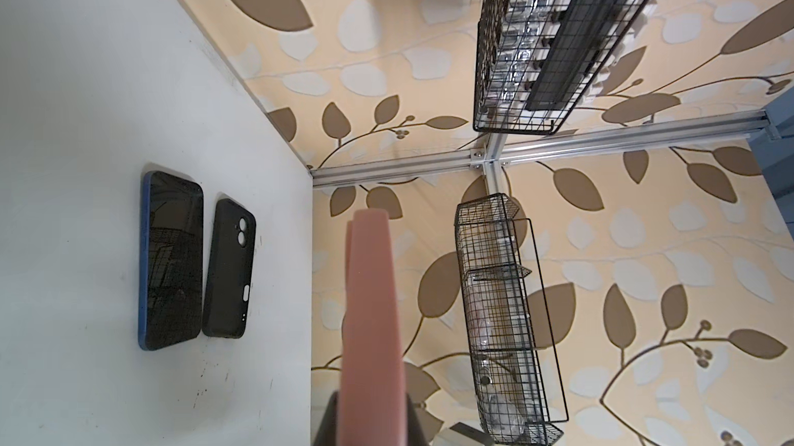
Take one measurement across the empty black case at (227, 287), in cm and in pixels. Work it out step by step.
Actual size: about 15.6 cm
Edges: (222, 337), (237, 203)
Size in pixels = sqrt((237 - 222)^2 + (337 - 203)^2) = 135 px
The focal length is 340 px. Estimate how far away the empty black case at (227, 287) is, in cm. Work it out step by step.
Distance from the camera = focal length * actual size / size in pixels = 340 * 15.6 / 135 = 39.3 cm
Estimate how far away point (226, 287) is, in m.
0.403
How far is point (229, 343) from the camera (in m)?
0.407
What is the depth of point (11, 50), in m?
0.212
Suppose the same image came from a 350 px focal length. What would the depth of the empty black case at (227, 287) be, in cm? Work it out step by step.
Distance from the camera = focal length * actual size / size in pixels = 350 * 15.6 / 135 = 40.4 cm
